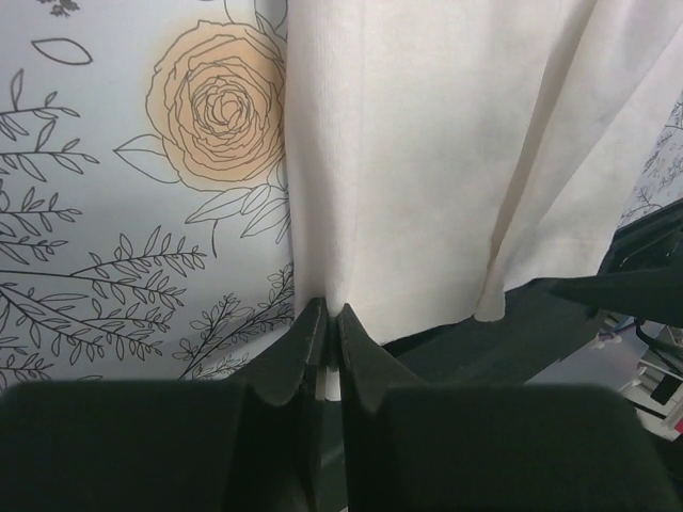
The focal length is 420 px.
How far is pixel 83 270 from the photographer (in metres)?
0.101

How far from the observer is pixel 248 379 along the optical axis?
79 mm

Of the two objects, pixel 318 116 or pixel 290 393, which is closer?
pixel 290 393

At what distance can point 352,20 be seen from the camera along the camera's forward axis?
0.342 feet

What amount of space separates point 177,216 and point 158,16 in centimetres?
4.5

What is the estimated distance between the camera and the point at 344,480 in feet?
0.798

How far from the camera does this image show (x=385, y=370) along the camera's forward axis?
85 mm

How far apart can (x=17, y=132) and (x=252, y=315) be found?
0.081 m

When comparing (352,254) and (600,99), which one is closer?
(352,254)

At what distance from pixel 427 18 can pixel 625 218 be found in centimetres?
26.1

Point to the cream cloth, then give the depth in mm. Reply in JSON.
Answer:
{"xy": [427, 160], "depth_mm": 150}

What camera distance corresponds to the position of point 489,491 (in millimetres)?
29

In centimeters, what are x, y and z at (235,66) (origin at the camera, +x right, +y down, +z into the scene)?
(-2.3, -4.6, 9.8)

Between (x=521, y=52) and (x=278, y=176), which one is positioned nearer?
(x=278, y=176)

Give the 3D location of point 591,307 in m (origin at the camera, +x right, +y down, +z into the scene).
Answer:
(0.226, 0.042, 0.362)

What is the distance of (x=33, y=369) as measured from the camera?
106 mm

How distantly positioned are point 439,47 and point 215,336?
11.5 centimetres

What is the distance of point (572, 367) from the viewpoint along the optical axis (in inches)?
16.78
